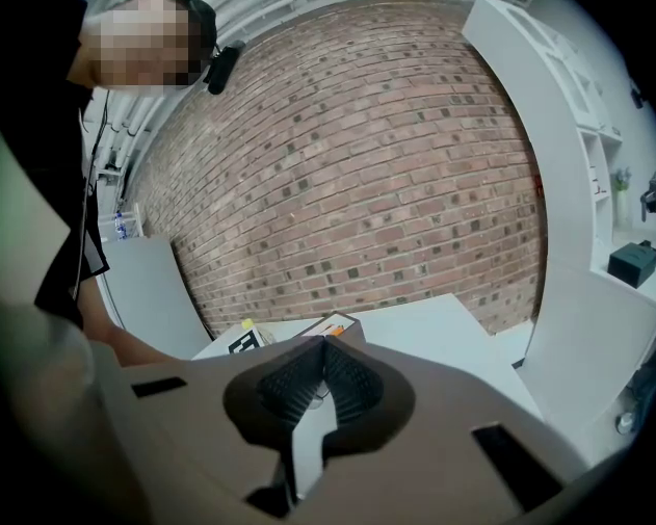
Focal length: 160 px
[request] Tell me the distance between point [335, 304] and point [303, 153]. Measure in millimetres. Just the number.
[reply] 662
[request] Depth of point [332, 185] from the viewer (millimetres)? Just the number.
[reply] 571
[request] What's the range from the camera to point [335, 304] (millimetres)? Just the number.
[reply] 705
[request] does point [303, 153] sit closer to the lens than point [239, 266] does
Return a boolean.
[reply] true
[request] Out of point [200, 233] and point [266, 224], which is closer in?
[reply] point [266, 224]
[request] If I'm looking through this camera, how far away is point [274, 121] (millimetres)? Just the number.
[reply] 539
[request] What is the true 3D distance from point [200, 233] to point [266, 224] (millimetres)? Just the number.
[reply] 521
